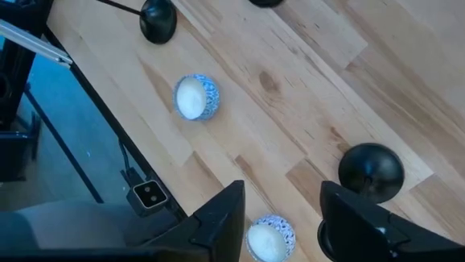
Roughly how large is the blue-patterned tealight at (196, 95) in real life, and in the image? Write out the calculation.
Physical size ~ 5.9 cm
Endpoints: (196, 74), (196, 119)
Size in pixels = 119 - 74 = 45 px
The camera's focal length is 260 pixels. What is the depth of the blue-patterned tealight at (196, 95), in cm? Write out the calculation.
Distance from the camera = focal length * physical size / size in pixels = 260 * 5.9 / 45 = 34.1 cm
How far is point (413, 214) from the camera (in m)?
0.284
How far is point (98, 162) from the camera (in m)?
1.997
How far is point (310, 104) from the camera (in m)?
0.314
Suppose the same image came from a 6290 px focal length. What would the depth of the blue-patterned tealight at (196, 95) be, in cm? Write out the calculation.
Distance from the camera = focal length * physical size / size in pixels = 6290 * 5.9 / 45 = 824.7 cm
